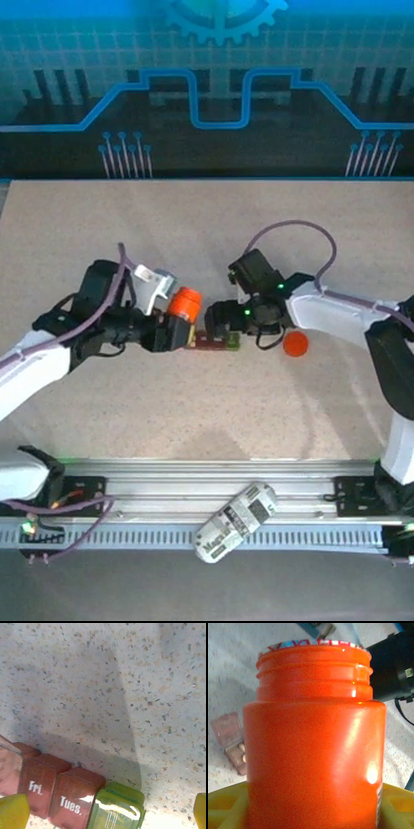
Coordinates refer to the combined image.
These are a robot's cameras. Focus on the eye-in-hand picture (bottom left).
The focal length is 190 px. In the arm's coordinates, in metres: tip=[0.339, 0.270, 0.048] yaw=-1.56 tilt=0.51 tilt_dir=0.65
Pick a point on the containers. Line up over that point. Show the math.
Containers: at (72, 801)
Spot straight below the gripper: (120, 791)
Error right in the image: about -0.031 m
Error up in the image: about -0.010 m
Image right, in the arm's axes = (cos(yaw), sin(yaw)) = (cos(-1.56), sin(-1.56)) = (0.011, -1.000)
Image up, in the arm's axes = (-sin(yaw), cos(yaw)) = (1.000, 0.011)
Move = error right * image right + error up * image up = -0.031 * (0.011, -1.000) + (-0.010) * (1.000, 0.011) = (-0.010, 0.031) m
Target = tip + move = (0.339, 0.270) + (-0.010, 0.031) = (0.329, 0.301) m
Length of the move = sqrt((-0.010)^2 + 0.031^2) = 0.033 m
Lined up before moving (within 0.02 m)? 0.033 >= 0.02, so no
